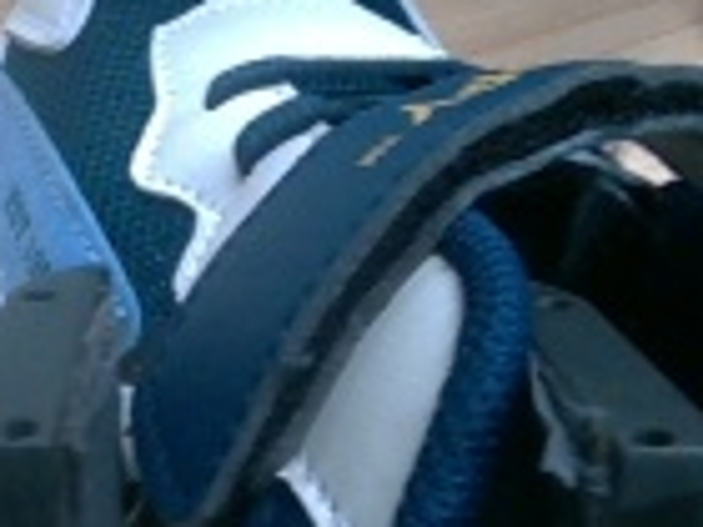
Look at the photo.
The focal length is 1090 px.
camera-to-navy strap at (414, 173) distance: 8 centimetres.
closer: point (153, 47) or point (539, 47): Point (153, 47).
camera proximity point (293, 133) vs point (293, 373): Point (293, 373).
farther one between point (690, 168) and point (27, 419): Point (690, 168).
measured depth of point (665, 283): 11 centimetres.
